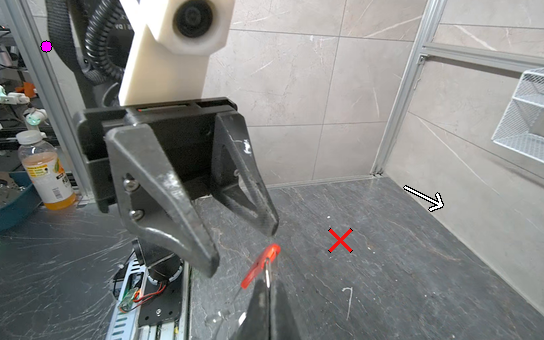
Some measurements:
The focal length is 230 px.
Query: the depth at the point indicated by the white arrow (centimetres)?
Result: about 70.8 cm
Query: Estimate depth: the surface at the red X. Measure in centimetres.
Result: about 60.5 cm
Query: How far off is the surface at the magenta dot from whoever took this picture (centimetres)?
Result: about 50.2 cm
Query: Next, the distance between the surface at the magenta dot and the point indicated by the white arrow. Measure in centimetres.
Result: about 112.3 cm
